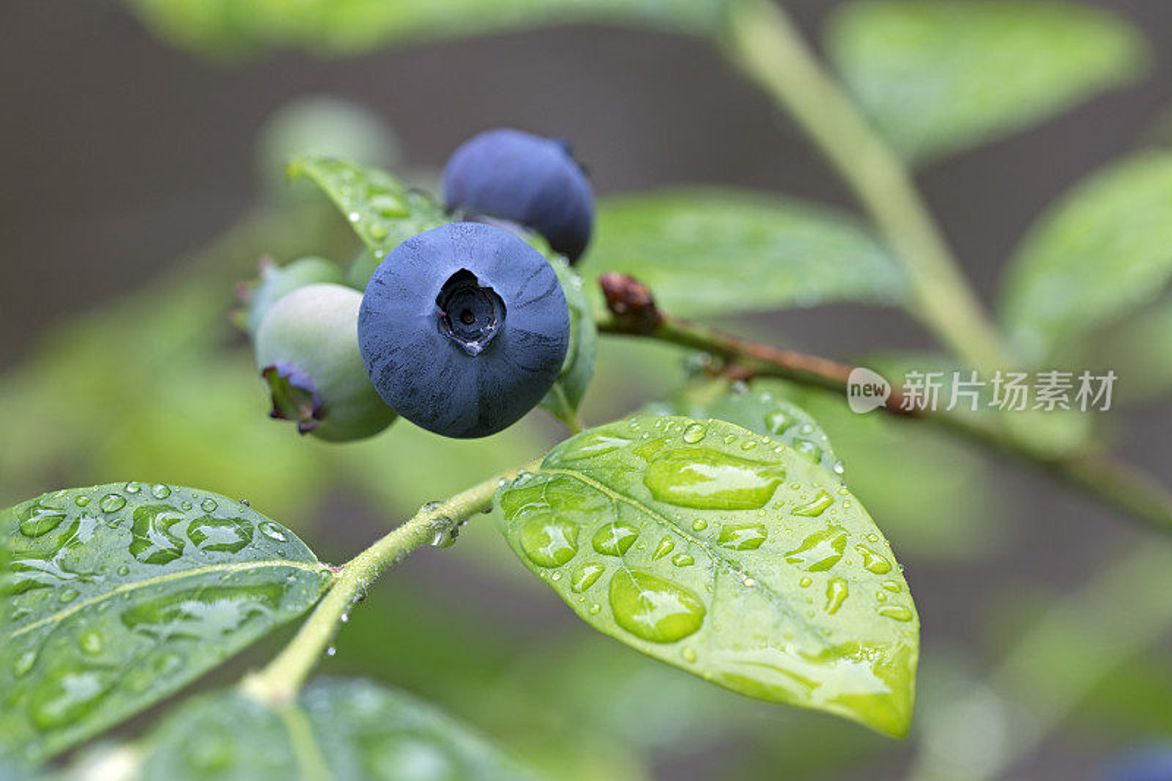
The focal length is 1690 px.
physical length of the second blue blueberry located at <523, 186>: 13 mm
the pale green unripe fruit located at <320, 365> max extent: 11 mm
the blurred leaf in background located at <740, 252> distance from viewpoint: 172 mm
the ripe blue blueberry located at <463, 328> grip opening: 14 mm
